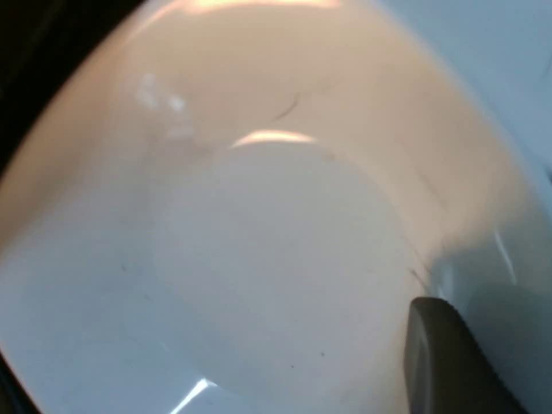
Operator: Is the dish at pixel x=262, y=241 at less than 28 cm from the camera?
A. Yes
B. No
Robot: A
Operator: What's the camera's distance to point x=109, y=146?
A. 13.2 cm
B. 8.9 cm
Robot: A
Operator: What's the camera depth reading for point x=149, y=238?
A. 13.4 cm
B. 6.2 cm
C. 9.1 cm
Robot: A
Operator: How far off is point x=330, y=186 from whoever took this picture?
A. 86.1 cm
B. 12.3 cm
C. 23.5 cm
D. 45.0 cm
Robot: B
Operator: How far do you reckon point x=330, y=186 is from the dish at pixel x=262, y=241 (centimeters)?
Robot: 2.2 cm
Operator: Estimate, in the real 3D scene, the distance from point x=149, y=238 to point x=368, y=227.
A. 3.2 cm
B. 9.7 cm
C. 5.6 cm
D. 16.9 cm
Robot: C
